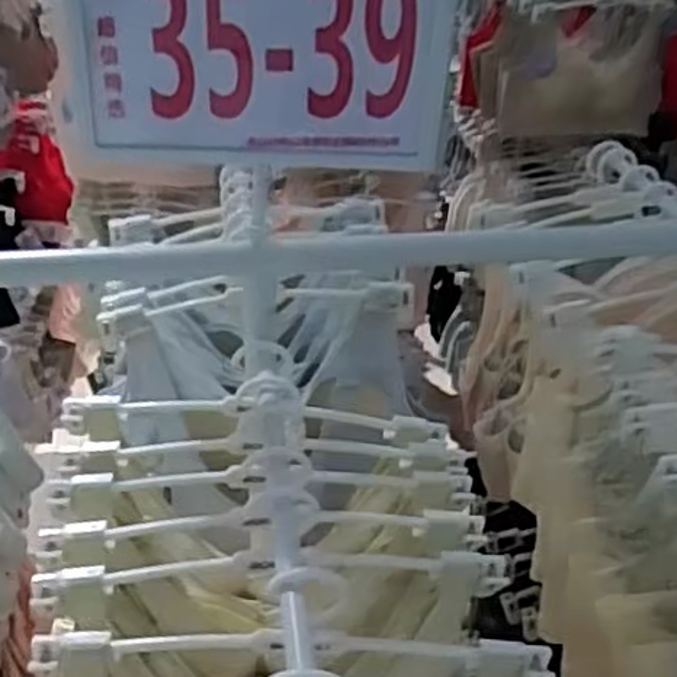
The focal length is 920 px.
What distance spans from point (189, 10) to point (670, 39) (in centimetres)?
156.5

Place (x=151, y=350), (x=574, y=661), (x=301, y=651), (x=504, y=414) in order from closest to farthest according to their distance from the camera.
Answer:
(x=301, y=651) → (x=574, y=661) → (x=151, y=350) → (x=504, y=414)

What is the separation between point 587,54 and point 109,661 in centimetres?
144.1

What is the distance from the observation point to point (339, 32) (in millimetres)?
518

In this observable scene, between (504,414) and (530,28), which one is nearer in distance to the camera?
(504,414)

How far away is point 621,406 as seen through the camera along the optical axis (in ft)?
2.21

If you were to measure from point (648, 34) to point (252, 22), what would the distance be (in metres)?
1.30

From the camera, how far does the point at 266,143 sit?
55.8 centimetres

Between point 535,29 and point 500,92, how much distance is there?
14.3 cm

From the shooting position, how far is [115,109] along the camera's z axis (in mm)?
538

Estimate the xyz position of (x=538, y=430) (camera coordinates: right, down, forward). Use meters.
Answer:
(0.171, 0.079, 0.792)

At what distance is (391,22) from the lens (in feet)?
1.69

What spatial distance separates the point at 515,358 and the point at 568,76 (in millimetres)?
817

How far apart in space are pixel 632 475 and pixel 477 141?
131.0 cm

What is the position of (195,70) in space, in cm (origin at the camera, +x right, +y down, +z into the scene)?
(-8.2, -15.4, 52.7)

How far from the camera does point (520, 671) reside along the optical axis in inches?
19.14

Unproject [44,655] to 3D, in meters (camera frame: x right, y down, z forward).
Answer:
(-0.149, 0.161, 0.458)

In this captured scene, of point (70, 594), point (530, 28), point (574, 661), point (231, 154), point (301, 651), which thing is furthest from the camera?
point (530, 28)

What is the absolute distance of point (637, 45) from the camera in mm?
1597

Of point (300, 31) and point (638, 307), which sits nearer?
point (300, 31)

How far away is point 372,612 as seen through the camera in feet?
1.91

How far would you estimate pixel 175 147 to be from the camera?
554mm
